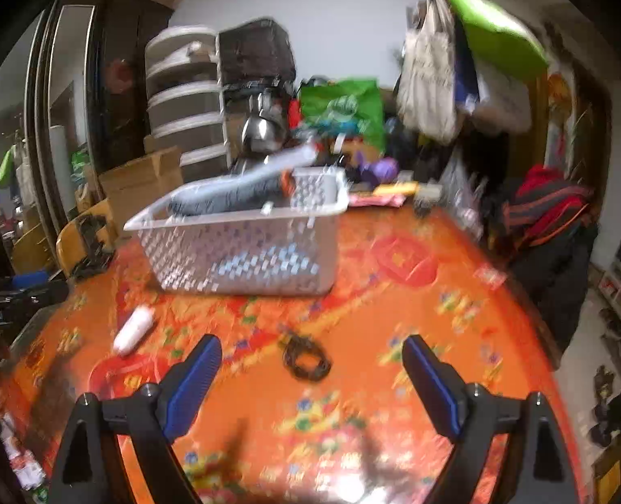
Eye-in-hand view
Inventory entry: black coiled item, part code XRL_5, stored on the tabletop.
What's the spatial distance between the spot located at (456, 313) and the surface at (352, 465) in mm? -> 222
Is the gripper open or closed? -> The gripper is open, with a wide gap between its two fingers.
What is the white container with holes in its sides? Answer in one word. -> Basket
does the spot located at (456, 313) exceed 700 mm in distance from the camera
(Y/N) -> N
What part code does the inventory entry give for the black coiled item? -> XRL_5
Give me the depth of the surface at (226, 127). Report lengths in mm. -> 676
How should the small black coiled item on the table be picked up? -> Close the fingers gently around one side of the coil and lift it straight up.
